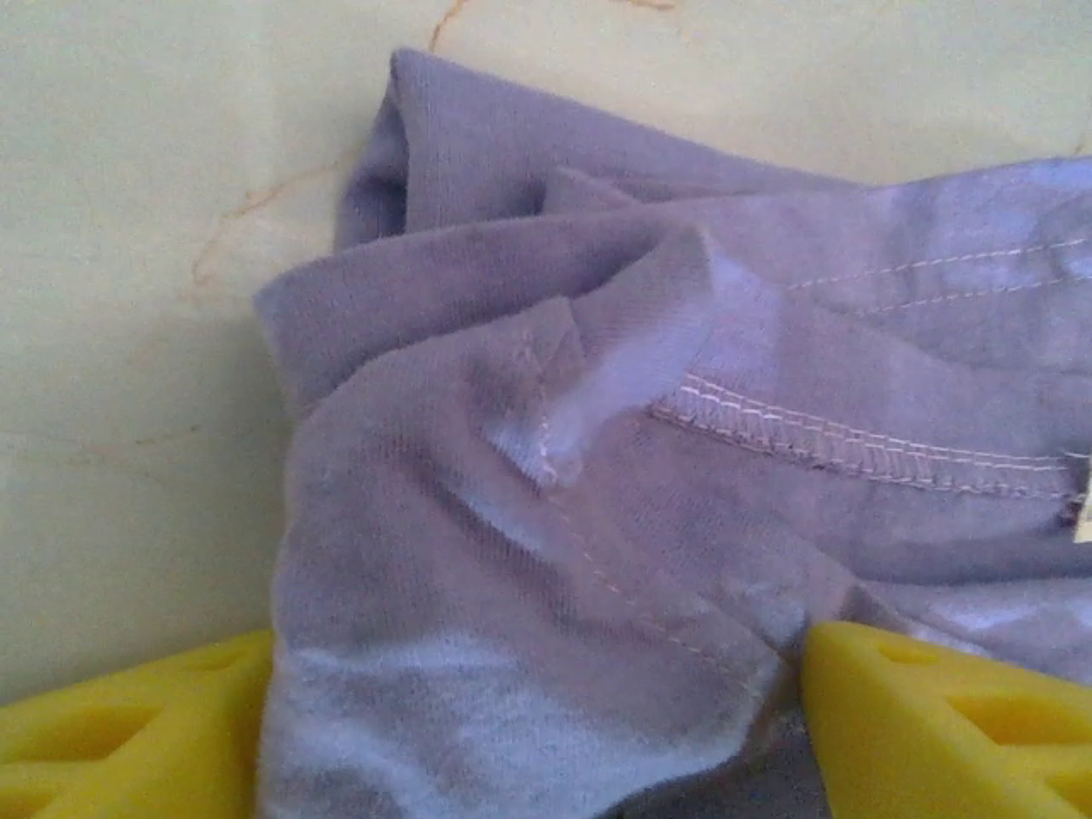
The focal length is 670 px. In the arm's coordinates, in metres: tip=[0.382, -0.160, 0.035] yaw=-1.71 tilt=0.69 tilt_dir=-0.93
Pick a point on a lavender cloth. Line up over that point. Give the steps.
Lavender cloth: pixel (650, 401)
Spot straight below the gripper: (558, 658)
Error right in the picture ~ 0.011 m
Error up in the picture ~ 0.036 m
Picture right, in the arm's axes = (cos(yaw), sin(yaw)) = (cos(-1.71), sin(-1.71)) = (-0.139, -0.990)
Picture up, in the arm's axes = (-sin(yaw), cos(yaw)) = (0.990, -0.139)
Move = error right * picture right + error up * picture up = 0.011 * (-0.139, -0.990) + 0.036 * (0.990, -0.139) = (0.034, -0.016) m
Goal = tip + move = (0.382, -0.160) + (0.034, -0.016) = (0.416, -0.176) m
Length of the move = sqrt(0.034**2 + (-0.016)**2) = 0.038 m
Already lined up (within 0.02 m)? 0.038 >= 0.02, so no
